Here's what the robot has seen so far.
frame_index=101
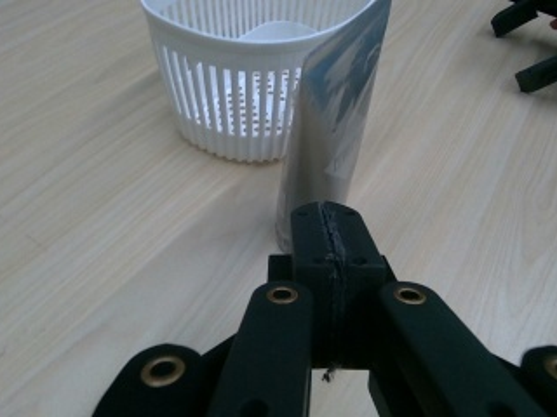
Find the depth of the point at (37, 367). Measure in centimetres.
19.3 centimeters

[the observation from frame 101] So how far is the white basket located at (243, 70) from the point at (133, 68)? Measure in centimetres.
17.5 centimeters

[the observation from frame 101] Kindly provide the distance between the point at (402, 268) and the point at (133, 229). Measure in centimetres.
17.2 centimeters

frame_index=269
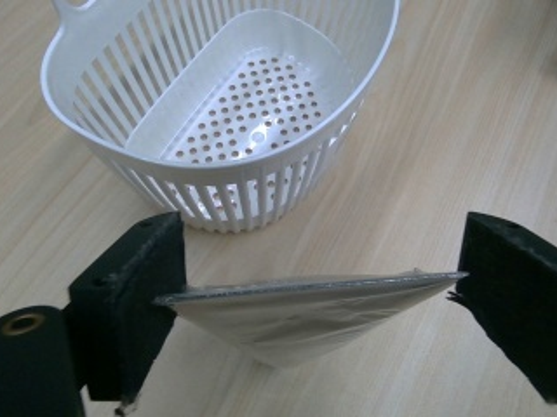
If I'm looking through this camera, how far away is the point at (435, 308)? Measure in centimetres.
21.2 centimeters

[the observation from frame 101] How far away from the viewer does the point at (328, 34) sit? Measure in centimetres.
19.9 centimeters

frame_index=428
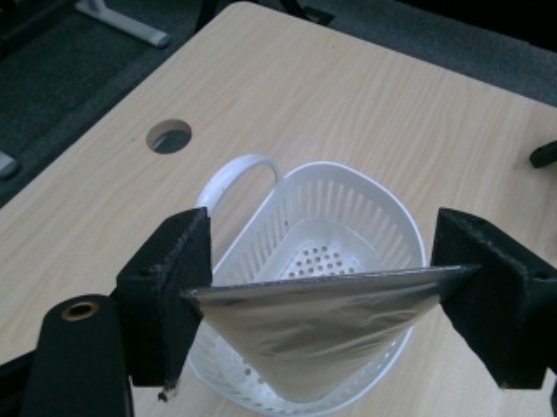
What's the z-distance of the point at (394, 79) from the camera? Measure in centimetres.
44.2 centimeters

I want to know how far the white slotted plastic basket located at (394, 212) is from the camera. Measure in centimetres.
25.0 centimeters

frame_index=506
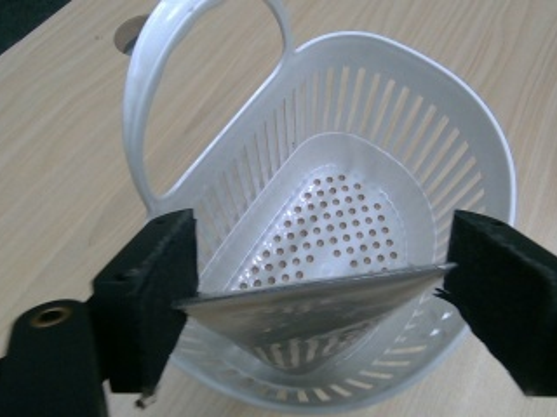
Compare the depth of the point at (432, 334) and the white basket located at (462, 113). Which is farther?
the white basket located at (462, 113)

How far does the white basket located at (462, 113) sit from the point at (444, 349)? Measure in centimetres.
10.3 centimeters

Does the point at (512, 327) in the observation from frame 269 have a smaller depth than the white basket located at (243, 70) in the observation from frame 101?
yes

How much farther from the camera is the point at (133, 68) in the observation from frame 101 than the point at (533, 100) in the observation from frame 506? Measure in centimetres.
5.1 centimeters

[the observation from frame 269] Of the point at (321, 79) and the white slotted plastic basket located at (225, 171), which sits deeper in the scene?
the point at (321, 79)

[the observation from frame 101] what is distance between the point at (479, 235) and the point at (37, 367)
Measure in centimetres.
27.3 centimeters

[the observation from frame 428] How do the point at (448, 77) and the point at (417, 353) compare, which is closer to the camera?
the point at (417, 353)

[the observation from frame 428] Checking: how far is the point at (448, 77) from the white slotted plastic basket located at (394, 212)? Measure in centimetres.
27.6 centimeters

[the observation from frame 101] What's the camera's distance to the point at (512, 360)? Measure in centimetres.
20.7 centimeters

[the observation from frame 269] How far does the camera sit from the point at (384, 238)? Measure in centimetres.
22.7 centimeters

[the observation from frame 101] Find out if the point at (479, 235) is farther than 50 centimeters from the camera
no

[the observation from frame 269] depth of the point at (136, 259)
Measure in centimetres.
7.5 centimeters

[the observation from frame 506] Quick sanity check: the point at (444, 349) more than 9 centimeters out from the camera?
yes

